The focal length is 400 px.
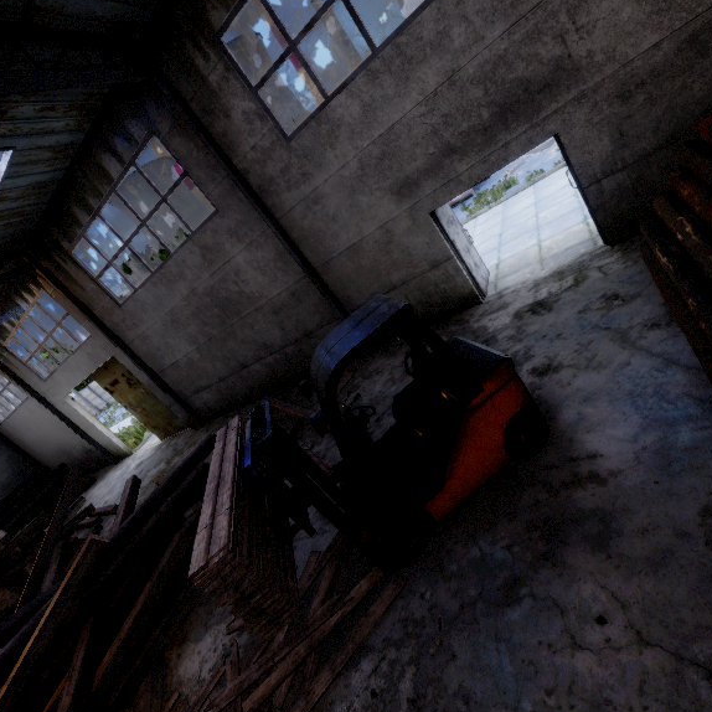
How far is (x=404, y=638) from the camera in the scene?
391cm

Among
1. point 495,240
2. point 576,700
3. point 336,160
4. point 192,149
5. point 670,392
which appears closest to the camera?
point 576,700

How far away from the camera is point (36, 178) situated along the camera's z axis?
30.3 ft

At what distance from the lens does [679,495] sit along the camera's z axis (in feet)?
11.2

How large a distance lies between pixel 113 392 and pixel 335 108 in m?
14.3

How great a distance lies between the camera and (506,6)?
18.2 feet

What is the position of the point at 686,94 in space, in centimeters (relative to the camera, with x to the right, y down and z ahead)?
(462, -366, 553)

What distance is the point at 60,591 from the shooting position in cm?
528

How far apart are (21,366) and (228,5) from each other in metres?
16.9

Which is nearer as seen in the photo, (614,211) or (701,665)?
(701,665)

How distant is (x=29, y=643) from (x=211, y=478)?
3.60 metres

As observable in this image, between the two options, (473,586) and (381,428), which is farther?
(381,428)

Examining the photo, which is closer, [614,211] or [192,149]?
[614,211]

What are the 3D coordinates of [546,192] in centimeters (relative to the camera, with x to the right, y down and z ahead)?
(553, -477, 1153)

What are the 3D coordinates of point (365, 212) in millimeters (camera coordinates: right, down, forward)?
(182, -2914, 7976)

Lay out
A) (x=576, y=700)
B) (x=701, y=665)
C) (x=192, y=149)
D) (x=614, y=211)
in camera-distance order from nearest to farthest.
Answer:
(x=701, y=665) → (x=576, y=700) → (x=614, y=211) → (x=192, y=149)

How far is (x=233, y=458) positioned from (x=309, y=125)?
20.2 feet

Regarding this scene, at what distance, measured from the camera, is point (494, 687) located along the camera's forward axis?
317 cm

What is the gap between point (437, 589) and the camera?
4.08m

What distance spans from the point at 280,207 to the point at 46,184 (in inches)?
248

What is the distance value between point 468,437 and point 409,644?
2041mm

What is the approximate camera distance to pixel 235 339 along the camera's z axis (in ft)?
37.6

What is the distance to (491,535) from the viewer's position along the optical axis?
4.18 metres
